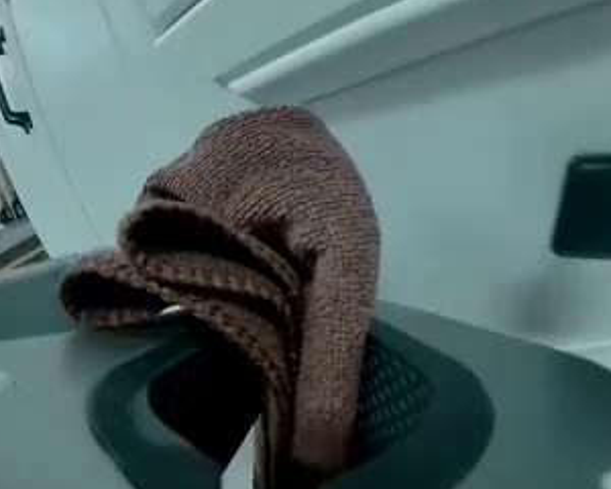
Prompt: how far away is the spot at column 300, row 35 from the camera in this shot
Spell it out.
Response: Eight centimetres.

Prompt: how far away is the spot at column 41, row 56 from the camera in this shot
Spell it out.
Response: Eighteen centimetres.

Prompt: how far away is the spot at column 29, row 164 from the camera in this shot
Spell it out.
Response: Thirty-three centimetres.

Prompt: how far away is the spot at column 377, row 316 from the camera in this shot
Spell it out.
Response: Nine centimetres.

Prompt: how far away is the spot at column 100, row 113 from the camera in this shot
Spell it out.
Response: Seventeen centimetres.

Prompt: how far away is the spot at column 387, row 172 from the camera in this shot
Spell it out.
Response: Ten centimetres.

